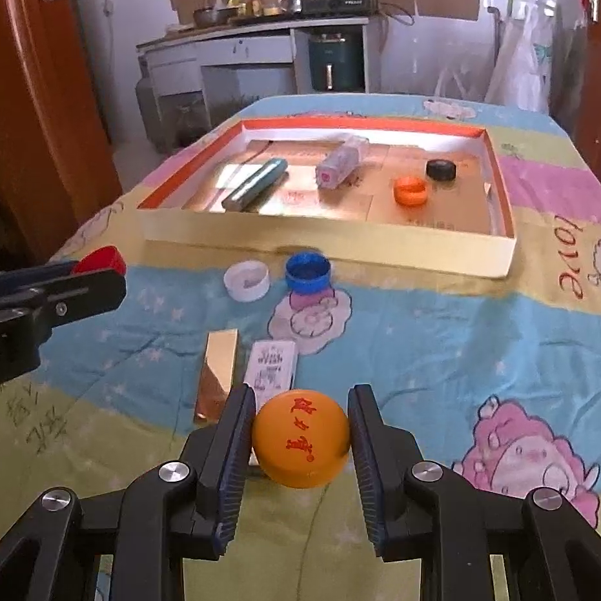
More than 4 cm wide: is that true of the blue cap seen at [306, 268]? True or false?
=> false
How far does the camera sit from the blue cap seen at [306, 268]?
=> 27.1 cm, roughly.
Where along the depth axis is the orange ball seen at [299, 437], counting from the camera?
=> About 10.7 cm from the camera.
